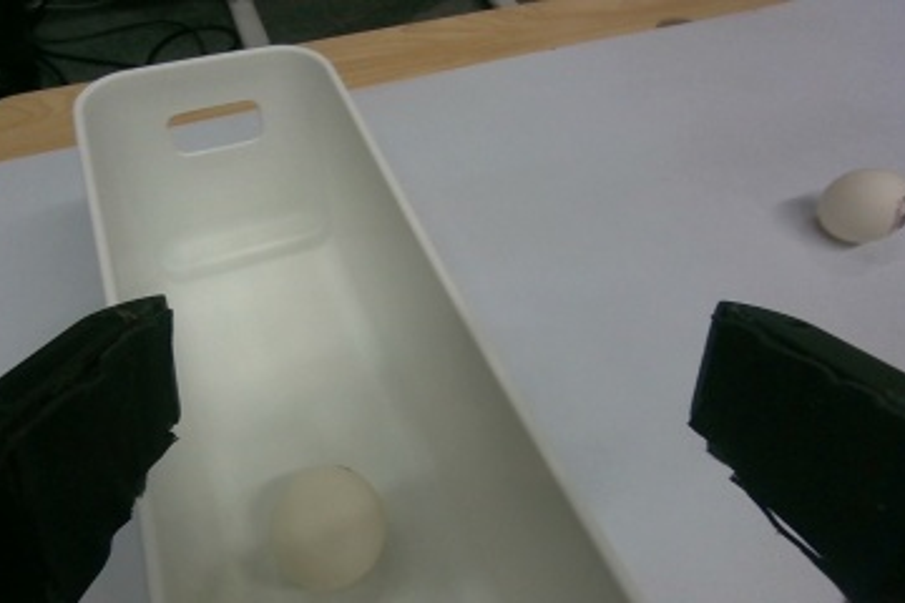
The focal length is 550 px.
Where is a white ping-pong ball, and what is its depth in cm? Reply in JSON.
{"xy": [868, 199], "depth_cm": 28.4}
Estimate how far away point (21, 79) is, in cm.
138.3
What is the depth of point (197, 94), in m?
0.229
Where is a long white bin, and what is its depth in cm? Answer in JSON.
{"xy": [335, 370], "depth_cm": 24.8}
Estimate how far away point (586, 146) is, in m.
0.345
